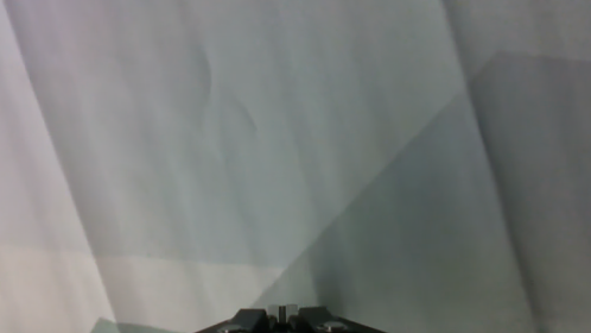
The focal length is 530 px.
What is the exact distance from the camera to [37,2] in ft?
0.947

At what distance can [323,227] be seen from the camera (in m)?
0.273

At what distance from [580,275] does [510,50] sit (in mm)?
109

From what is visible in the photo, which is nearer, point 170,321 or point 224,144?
point 224,144

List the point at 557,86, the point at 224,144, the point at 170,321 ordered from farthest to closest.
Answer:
the point at 170,321 → the point at 224,144 → the point at 557,86

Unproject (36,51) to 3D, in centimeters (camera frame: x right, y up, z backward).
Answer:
(-14.1, 6.2, -29.3)

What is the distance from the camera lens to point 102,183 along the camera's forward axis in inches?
11.65

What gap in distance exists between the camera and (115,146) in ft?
0.955

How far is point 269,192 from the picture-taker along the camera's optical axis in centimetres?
27.7

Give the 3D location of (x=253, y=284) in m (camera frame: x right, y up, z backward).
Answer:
(-0.022, -0.063, -0.286)

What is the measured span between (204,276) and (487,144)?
0.526 feet

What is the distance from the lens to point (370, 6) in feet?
0.831

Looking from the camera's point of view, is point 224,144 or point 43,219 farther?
point 43,219

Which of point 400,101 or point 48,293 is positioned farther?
point 48,293

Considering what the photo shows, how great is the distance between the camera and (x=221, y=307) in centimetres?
29.1

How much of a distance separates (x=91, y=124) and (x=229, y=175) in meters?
0.082

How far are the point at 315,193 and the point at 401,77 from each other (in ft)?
0.232

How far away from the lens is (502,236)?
25.6 cm

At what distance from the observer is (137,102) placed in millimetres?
285

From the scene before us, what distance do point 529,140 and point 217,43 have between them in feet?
0.515

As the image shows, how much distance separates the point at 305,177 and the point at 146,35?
0.364 feet

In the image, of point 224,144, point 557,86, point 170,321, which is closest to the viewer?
point 557,86

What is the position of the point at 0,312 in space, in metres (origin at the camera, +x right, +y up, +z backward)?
(-0.177, -0.087, -0.321)
